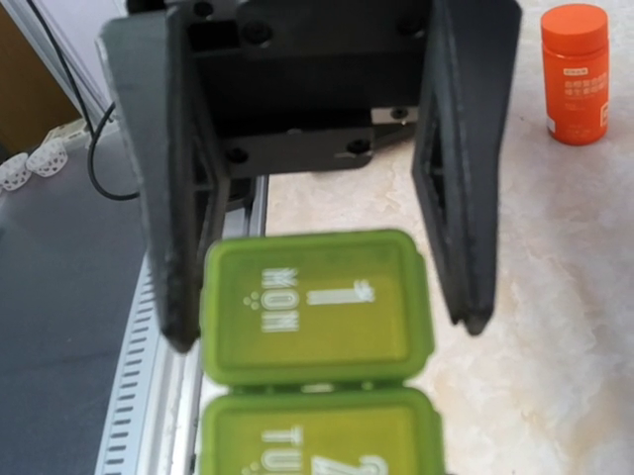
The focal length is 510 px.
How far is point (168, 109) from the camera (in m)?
0.107
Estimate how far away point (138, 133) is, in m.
0.106
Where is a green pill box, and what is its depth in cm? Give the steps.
Location: (355, 432)
Opposite edges: (202, 431), (441, 431)
Span in pixels = 441 - 202 = 239 px
Real span ≈ 3.9 cm
Depth = focal length * real span / span in pixels = 510 * 3.9 / 239 = 8.3 cm
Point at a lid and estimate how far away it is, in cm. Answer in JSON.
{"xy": [573, 29], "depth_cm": 32.9}
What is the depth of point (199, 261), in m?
0.118
